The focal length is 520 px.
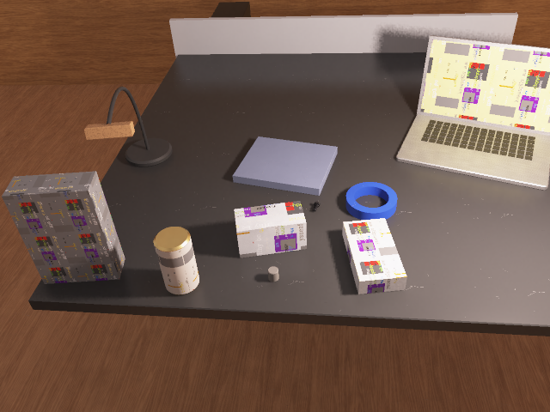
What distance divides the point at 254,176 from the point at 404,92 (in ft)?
2.009

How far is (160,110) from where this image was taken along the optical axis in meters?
1.568

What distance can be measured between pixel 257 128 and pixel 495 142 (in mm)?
622

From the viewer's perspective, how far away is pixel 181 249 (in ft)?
3.022

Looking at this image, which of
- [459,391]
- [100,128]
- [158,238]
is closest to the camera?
[158,238]

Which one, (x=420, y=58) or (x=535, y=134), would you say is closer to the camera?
(x=535, y=134)

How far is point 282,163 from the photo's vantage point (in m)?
1.277

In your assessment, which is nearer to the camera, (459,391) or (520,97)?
(520,97)

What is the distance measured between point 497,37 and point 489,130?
1.809 ft

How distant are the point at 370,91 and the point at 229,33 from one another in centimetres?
56.6

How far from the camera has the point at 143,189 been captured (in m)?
1.261

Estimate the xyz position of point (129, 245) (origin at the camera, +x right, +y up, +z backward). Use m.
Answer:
(-0.309, -0.083, -1.108)

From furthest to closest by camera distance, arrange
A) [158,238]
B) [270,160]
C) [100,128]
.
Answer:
[270,160] > [100,128] > [158,238]

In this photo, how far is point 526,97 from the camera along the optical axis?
1.309 metres

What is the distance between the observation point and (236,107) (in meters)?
1.554

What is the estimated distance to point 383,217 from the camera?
1.121 metres

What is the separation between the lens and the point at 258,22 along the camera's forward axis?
70.24 inches

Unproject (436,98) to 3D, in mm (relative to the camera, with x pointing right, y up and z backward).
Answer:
(433, 290, -1403)

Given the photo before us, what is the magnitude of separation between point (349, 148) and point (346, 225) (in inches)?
13.68

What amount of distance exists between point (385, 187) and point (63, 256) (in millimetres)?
689

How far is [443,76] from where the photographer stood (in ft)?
4.497

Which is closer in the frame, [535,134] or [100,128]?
[100,128]

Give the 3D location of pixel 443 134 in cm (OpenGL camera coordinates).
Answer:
(43.6, 18.6, -135.5)
